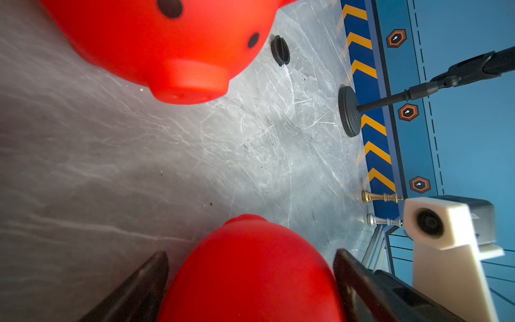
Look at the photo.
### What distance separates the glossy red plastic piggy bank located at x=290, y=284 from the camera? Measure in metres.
0.074

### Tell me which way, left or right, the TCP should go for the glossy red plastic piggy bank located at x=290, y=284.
right

